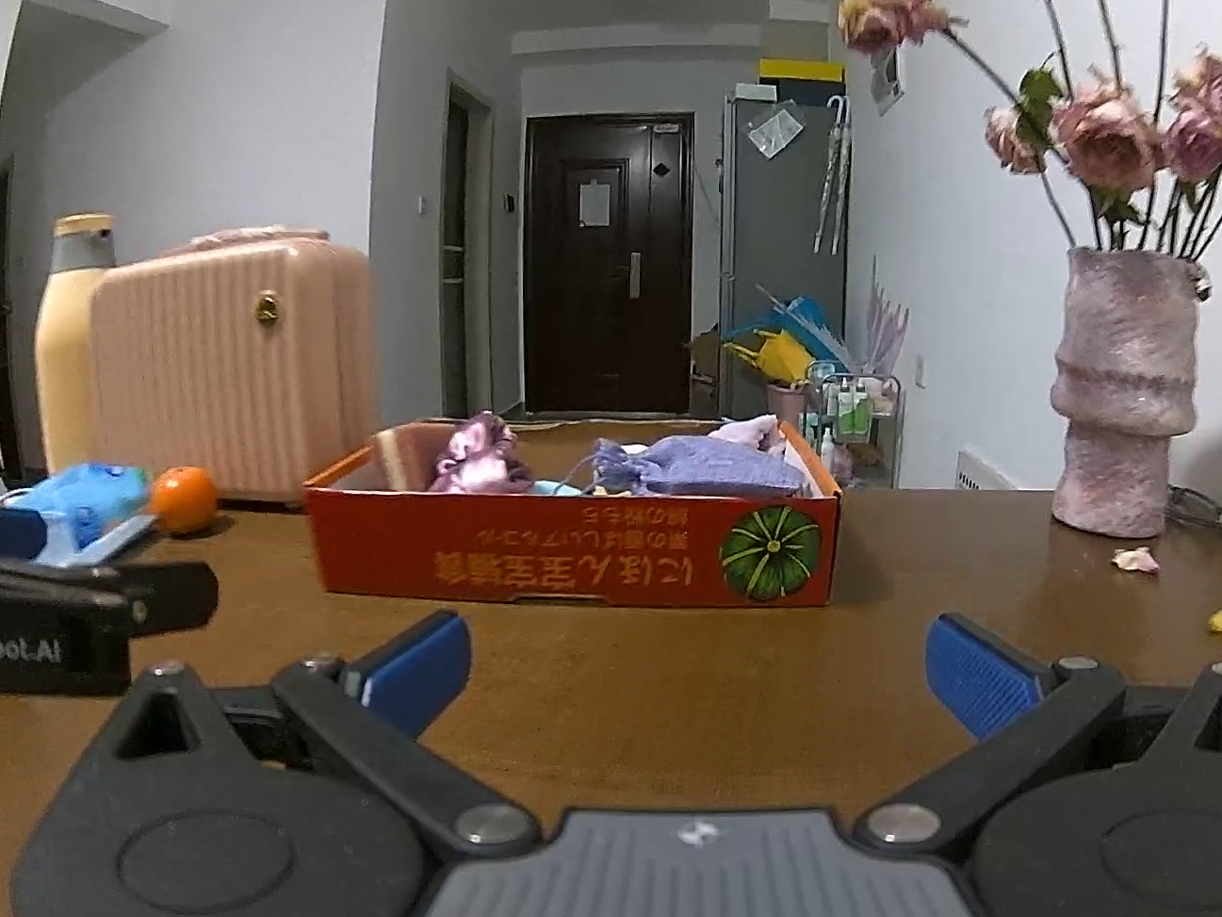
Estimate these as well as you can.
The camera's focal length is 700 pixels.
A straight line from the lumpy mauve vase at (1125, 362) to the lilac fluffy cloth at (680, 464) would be 367 millimetres long.
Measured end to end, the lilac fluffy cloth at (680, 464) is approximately 121 millimetres.
